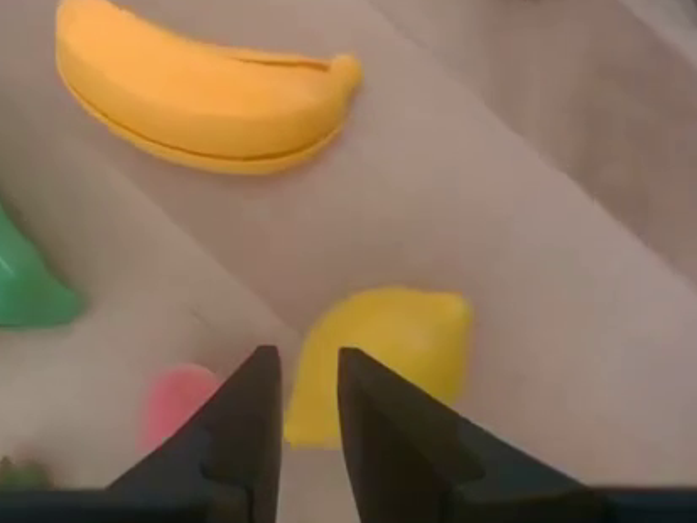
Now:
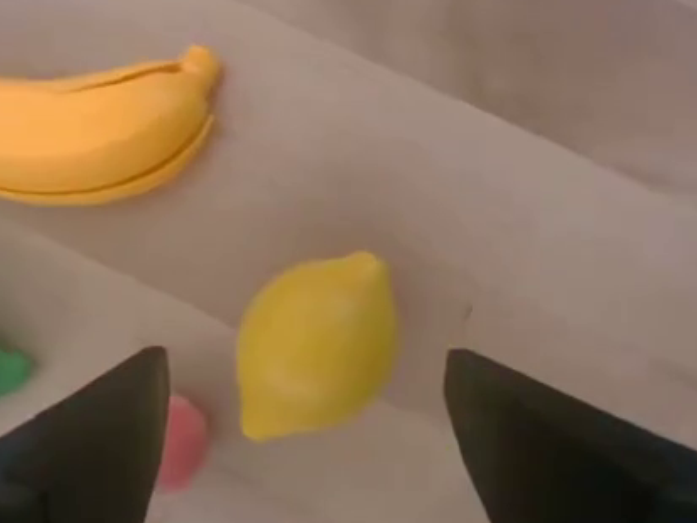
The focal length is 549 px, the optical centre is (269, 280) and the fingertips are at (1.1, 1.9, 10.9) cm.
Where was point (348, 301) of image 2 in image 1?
[426, 337]
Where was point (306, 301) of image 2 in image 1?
[388, 323]
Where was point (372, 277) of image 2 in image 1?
[455, 321]
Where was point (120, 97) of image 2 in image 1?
[271, 79]
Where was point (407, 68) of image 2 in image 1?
[529, 134]
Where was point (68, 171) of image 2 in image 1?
[196, 131]
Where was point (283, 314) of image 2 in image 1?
[361, 330]
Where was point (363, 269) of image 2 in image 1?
[448, 310]
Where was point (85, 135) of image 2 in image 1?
[227, 104]
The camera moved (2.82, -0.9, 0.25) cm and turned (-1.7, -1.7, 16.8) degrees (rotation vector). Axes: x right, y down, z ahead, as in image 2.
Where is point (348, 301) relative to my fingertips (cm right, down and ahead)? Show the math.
In image 1: (426, 337)
Lens distortion: small
With the camera's turn undone = (426, 337) rotated by (1.7, 1.7, -16.8) degrees = (451, 271)
Disparity in x = 451 - 348 = 103 px
Pixels from centre = 451 - 269 = 182 px
Depth = (focal length × move right - pixels from centre × move ahead) / disparity = (549 × 2.82 - 182 × 0.25) / 103 = (1548.18 - 45.5) / 103 = 1502.68 / 103 = 14.6 cm
Right of the camera = (x - centre x) × depth / focal length = (348 - 269) × 14.6 / 549 = 2.1 cm
Down from the camera = (y - centre y) × depth / focal length = (301 - 280) × 14.6 / 549 = 0.6 cm
Offset = (right, down, depth) - fingertips = (2.1, 0.6, 14.6) - (1.1, 1.9, 10.9) = (1.0, -1.3, 3.7) cm
Is that point where the fingertips would close? no
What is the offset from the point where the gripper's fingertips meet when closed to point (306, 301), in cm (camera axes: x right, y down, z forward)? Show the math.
In image 1: (388, 323)
Lens distortion: small
With the camera's turn undone = (388, 323) rotated by (1.7, 1.7, -16.8) degrees = (410, 268)
Disparity in x = 410 - 306 = 104 px
Pixels from centre = 410 - 269 = 141 px
Depth = (focal length × move right - pixels from centre × move ahead) / disparity = (549 × 2.82 - 141 × 0.25) / 104 = (1548.18 - 35.25) / 104 = 1512.93 / 104 = 14.5 cm
Right of the camera = (x - centre x) × depth / focal length = (306 - 269) × 14.5 / 549 = 1.0 cm
Down from the camera = (y - centre y) × depth / focal length = (301 - 280) × 14.5 / 549 = 0.6 cm
Offset = (right, down, depth) - fingertips = (1.0, 0.6, 14.5) - (1.1, 1.9, 10.9) = (-0.1, -1.3, 3.6) cm
Is that point where the fingertips would close? no
